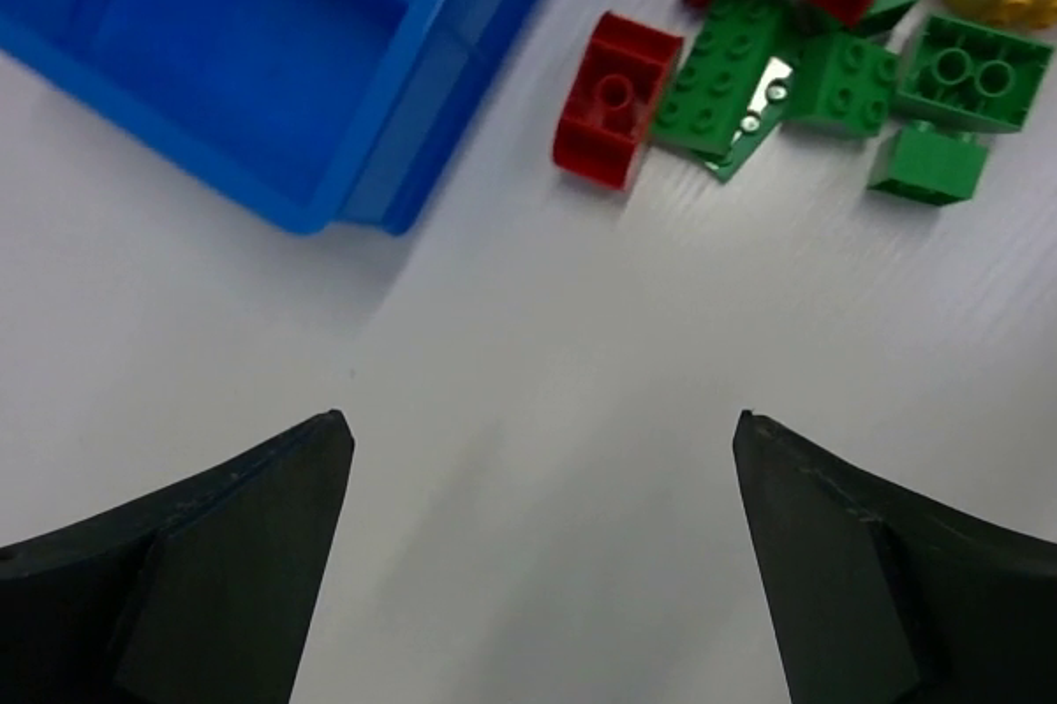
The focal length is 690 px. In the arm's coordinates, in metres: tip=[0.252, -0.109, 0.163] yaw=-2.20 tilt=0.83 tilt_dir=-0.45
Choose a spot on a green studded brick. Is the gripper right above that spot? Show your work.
Green studded brick: pixel (848, 76)
Spot straight below the gripper: (624, 367)
Gap right in the image ≈ 0.088 m
Gap up in the image ≈ 0.111 m
Image right, in the arm's axes = (cos(yaw), sin(yaw)) = (cos(-2.20), sin(-2.20)) = (-0.589, -0.808)
Image up, in the arm's axes = (-sin(yaw), cos(yaw)) = (0.808, -0.589)
Move = gap right × image right + gap up × image up = 0.088 × (-0.589, -0.808) + 0.111 × (0.808, -0.589) = (0.038, -0.136) m
Target = tip + move = (0.252, -0.109) + (0.038, -0.136) = (0.290, -0.245) m
Length of the move = √(0.038² + (-0.136)²) = 0.141 m
Lined up (within 0.02 m)? 0.141 ≥ 0.02, so no
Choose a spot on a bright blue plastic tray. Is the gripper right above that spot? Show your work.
Bright blue plastic tray: pixel (307, 64)
Spot straight below the gripper: (624, 367)
Gap right in the image ≈ -0.143 m
Gap up in the image ≈ 0.139 m
Image right, in the arm's axes = (cos(yaw), sin(yaw)) = (cos(-2.20), sin(-2.20)) = (-0.589, -0.808)
Image up, in the arm's axes = (-sin(yaw), cos(yaw)) = (0.808, -0.589)
Move = gap right × image right + gap up × image up = -0.143 × (-0.589, -0.808) + 0.139 × (0.808, -0.589) = (0.197, 0.034) m
Target = tip + move = (0.252, -0.109) + (0.197, 0.034) = (0.449, -0.075) m
Length of the move = √(0.197² + 0.034²) = 0.200 m
Lined up (within 0.02 m)? 0.200 ≥ 0.02, so no
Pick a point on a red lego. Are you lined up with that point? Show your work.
Red lego: pixel (628, 64)
Spot straight below the gripper: (624, 367)
Gap right in the image ≈ 0.007 m
Gap up in the image ≈ 0.118 m
Image right, in the arm's axes = (cos(yaw), sin(yaw)) = (cos(-2.20), sin(-2.20)) = (-0.589, -0.808)
Image up, in the arm's axes = (-sin(yaw), cos(yaw)) = (0.808, -0.589)
Move = gap right × image right + gap up × image up = 0.007 × (-0.589, -0.808) + 0.118 × (0.808, -0.589) = (0.091, -0.075) m
Target = tip + move = (0.252, -0.109) + (0.091, -0.075) = (0.343, -0.184) m
Length of the move = √(0.091² + (-0.075)²) = 0.118 m
Lined up (within 0.02 m)? 0.118 ≥ 0.02, so no
